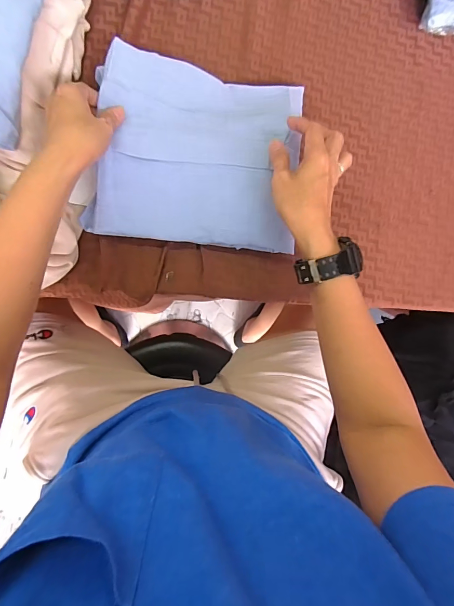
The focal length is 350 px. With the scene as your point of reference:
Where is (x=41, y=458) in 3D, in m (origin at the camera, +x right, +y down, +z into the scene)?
(-0.223, 0.187, 0.421)

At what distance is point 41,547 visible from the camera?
0.221 metres

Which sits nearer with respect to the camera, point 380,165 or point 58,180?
point 58,180

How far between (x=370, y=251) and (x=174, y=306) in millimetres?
697

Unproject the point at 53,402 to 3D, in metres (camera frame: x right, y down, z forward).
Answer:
(-0.231, 0.132, 0.467)

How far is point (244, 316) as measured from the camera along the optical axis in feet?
3.601

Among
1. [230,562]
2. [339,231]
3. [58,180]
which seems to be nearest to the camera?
[230,562]

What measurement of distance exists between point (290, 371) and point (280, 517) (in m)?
0.317

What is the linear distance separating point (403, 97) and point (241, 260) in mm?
349

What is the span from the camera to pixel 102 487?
0.875ft

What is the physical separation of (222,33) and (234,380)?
503mm

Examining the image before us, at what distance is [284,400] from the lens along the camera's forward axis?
543mm

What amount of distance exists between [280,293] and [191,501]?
282 millimetres

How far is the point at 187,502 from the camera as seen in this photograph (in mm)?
273

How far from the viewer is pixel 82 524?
0.222 m

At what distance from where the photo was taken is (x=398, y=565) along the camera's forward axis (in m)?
0.211

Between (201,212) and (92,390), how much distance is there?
27.5cm

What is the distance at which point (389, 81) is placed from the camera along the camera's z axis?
0.518 m

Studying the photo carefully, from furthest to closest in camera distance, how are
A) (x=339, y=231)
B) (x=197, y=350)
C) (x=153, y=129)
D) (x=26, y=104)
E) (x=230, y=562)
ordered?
(x=197, y=350)
(x=339, y=231)
(x=153, y=129)
(x=26, y=104)
(x=230, y=562)

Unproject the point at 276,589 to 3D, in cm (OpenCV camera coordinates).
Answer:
(3.1, 18.0, 22.0)

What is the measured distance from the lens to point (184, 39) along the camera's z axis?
477mm

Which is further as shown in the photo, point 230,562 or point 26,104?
point 26,104
